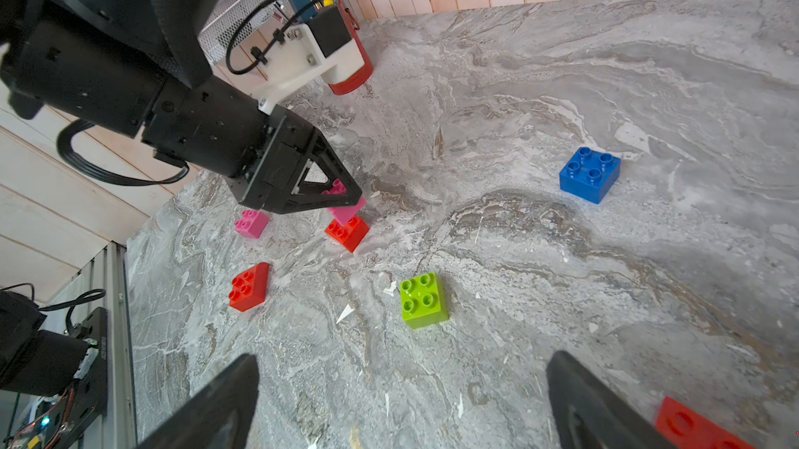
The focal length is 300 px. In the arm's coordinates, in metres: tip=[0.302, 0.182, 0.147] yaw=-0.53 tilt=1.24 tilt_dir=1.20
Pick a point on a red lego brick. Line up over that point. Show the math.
Red lego brick: pixel (247, 295)
Going straight down, the gripper lands at: (498, 433)
Error right in the picture: about -0.244 m
Error up in the picture: about 0.122 m
Picture right, in the arm's axes = (cos(yaw), sin(yaw)) = (cos(-0.53), sin(-0.53)) = (0.863, -0.506)
Picture up, in the arm's axes = (-sin(yaw), cos(yaw)) = (0.506, 0.863)
Move = error right * picture right + error up * picture up = -0.244 * (0.863, -0.506) + 0.122 * (0.506, 0.863) = (-0.149, 0.229) m
New position = tip + move = (0.302, 0.182) + (-0.149, 0.229) = (0.153, 0.411) m
Distance to move = sqrt((-0.149)^2 + 0.229^2) = 0.273 m
Lined up already (within 0.02 m)? 0.273 >= 0.02, so no
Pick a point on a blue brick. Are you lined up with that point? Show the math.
Blue brick: pixel (591, 172)
Going straight down, the gripper lands at: (498, 433)
Error right in the picture: about 0.108 m
Error up in the picture: about 0.149 m
Picture right, in the arm's axes = (cos(yaw), sin(yaw)) = (cos(-0.53), sin(-0.53)) = (0.863, -0.506)
Picture up, in the arm's axes = (-sin(yaw), cos(yaw)) = (0.506, 0.863)
Move = error right * picture right + error up * picture up = 0.108 * (0.863, -0.506) + 0.149 * (0.506, 0.863) = (0.169, 0.074) m
New position = tip + move = (0.302, 0.182) + (0.169, 0.074) = (0.471, 0.256) m
Distance to move = sqrt(0.169^2 + 0.074^2) = 0.184 m
Lined up (within 0.02 m)? 0.184 >= 0.02, so no
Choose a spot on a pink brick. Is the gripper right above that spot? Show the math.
Pink brick: pixel (250, 226)
Going straight down, the gripper lands at: (498, 433)
Error right in the picture: about -0.288 m
Error up in the picture: about 0.224 m
Picture right, in the arm's axes = (cos(yaw), sin(yaw)) = (cos(-0.53), sin(-0.53)) = (0.863, -0.506)
Picture up, in the arm's axes = (-sin(yaw), cos(yaw)) = (0.506, 0.863)
Move = error right * picture right + error up * picture up = -0.288 * (0.863, -0.506) + 0.224 * (0.506, 0.863) = (-0.135, 0.339) m
New position = tip + move = (0.302, 0.182) + (-0.135, 0.339) = (0.167, 0.521) m
Distance to move = sqrt((-0.135)^2 + 0.339^2) = 0.365 m
Lined up (within 0.02 m)? 0.365 >= 0.02, so no
